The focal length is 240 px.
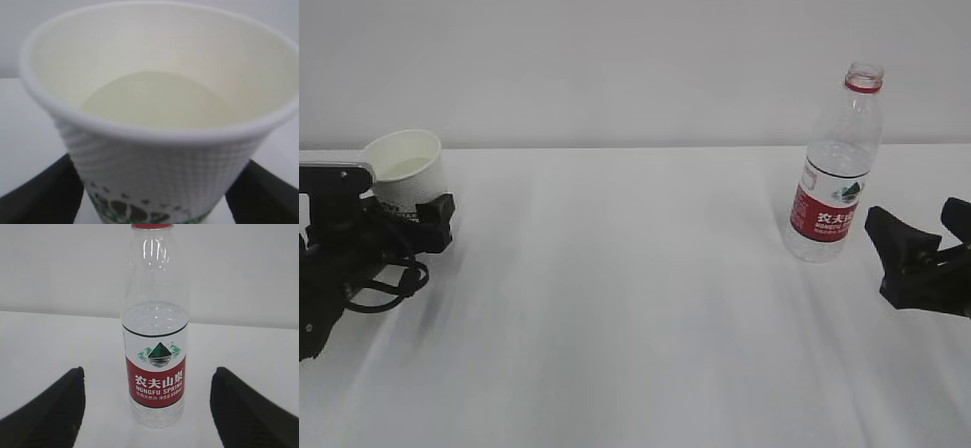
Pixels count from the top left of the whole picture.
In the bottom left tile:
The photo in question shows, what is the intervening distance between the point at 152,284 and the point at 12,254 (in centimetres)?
38.6

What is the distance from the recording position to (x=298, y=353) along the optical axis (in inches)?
14.62

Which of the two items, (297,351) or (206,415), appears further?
(297,351)

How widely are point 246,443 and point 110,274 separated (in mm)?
405

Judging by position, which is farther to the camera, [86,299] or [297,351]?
[86,299]

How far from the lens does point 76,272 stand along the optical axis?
0.455 metres

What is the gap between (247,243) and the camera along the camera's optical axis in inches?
14.79

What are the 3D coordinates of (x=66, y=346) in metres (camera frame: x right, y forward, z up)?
(-0.139, 0.411, -0.017)

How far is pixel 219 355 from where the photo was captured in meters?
0.376

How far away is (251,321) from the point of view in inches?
17.87

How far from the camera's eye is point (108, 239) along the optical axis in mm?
407

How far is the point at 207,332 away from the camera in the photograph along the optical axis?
43.0cm

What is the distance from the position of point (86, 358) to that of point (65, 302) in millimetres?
174

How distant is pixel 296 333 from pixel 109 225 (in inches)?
14.22

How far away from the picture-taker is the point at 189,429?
0.274 m

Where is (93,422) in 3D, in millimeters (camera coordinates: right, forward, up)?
(-65, 285, -100)
